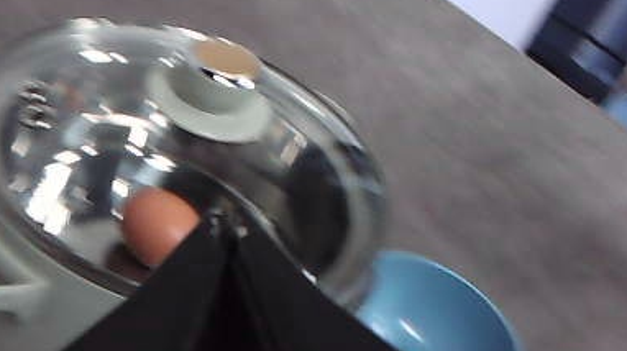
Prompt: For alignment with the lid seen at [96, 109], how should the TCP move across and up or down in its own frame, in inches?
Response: 3.1 inches left; 3.9 inches down.

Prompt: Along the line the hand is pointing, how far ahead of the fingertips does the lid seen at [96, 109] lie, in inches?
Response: About 11.6 inches.

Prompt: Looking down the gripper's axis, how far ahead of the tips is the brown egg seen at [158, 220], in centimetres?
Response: About 27.2 centimetres.

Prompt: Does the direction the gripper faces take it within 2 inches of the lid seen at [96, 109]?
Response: No.

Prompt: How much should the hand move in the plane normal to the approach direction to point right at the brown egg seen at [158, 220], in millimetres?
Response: 41 millimetres left; 162 millimetres down.

